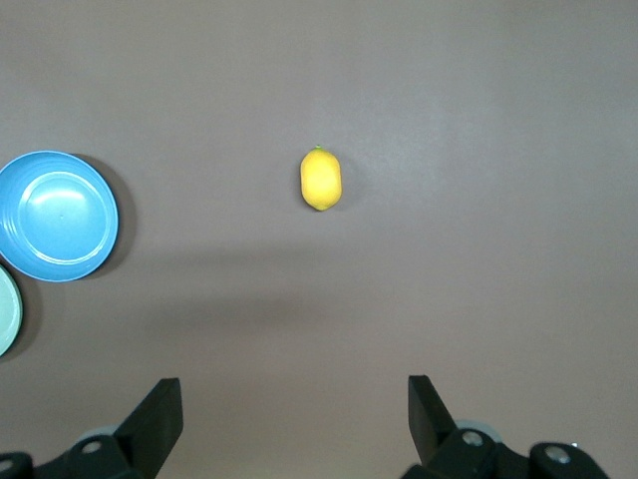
Tell me whether the jaws would still fall short of the lemon once pushed 53 centimeters along their axis. Return JSON. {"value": false}
Which way is the lemon from the fingertips, left or right, and how far? Report lengths in centimeters. Return JSON. Positive means right. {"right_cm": 1.4}
